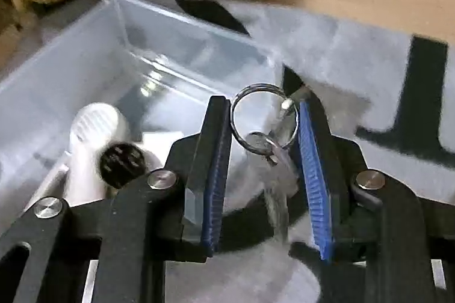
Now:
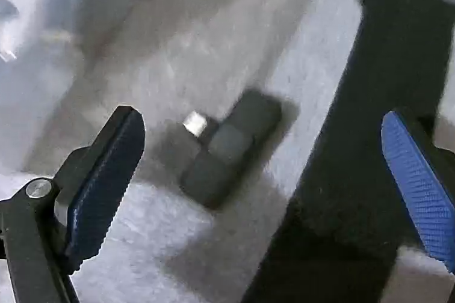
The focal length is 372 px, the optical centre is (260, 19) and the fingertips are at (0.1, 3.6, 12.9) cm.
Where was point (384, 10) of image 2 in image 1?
[334, 290]
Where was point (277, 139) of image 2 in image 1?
out of view
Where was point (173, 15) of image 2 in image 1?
[191, 289]
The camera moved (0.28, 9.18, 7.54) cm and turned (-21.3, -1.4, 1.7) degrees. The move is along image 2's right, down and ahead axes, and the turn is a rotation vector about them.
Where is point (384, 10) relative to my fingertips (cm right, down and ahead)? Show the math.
Same point in image 1: (334, 290)
Lens distortion: too large to triangulate
Depth ~ 15.2 cm
Right of the camera ~ 5.3 cm
Down from the camera ~ -0.4 cm
Offset = (right, down, depth) - fingertips = (5.3, -0.4, 15.2) - (0.1, 3.6, 12.9) = (5.2, -4.0, 2.3) cm
Between the fingers? no
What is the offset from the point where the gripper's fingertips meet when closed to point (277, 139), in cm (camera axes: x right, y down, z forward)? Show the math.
Same point in image 1: out of view, so can't triangulate
Depth ~ 12.4 cm
Right of the camera = (x - centre x) * depth / focal length = (277 - 260) * 12.4 / 372 = 0.6 cm
Down from the camera = (y - centre y) * depth / focal length = (139 - 19) * 12.4 / 372 = 4.0 cm
Offset = (right, down, depth) - fingertips = (0.6, 4.0, 12.4) - (0.1, 3.6, 12.9) = (0.5, 0.4, -0.5) cm
Between the fingers? yes
